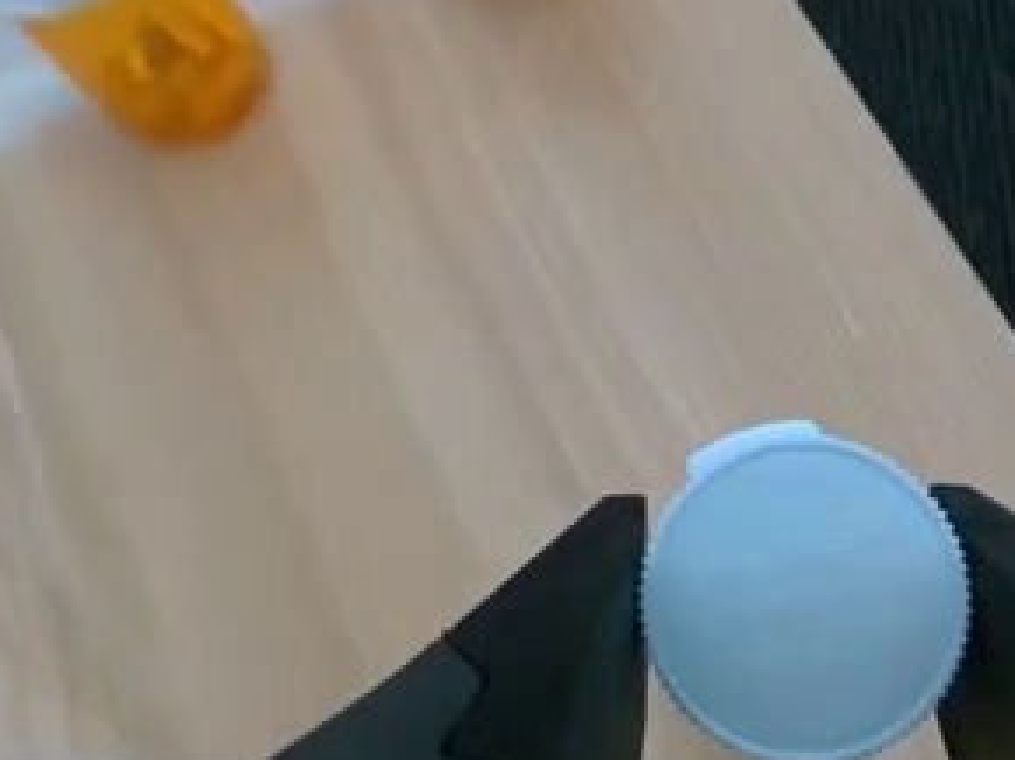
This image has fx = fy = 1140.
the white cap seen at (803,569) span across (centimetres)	3
